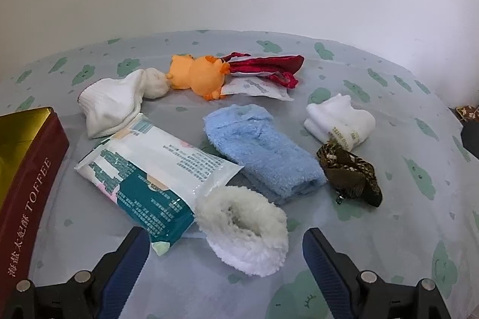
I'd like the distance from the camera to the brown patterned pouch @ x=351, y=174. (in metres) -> 0.171 metres.
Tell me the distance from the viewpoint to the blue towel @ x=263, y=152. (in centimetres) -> 18.0 centimetres.
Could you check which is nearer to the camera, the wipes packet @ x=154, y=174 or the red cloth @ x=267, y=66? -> The wipes packet.
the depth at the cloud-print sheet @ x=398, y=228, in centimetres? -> 15.0 centimetres.
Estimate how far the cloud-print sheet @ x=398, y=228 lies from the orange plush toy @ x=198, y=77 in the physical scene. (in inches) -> 10.3 inches.
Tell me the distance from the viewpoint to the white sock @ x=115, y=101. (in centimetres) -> 22.8 centimetres.
